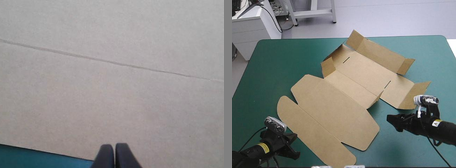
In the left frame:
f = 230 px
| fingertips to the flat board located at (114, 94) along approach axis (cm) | 11.6 |
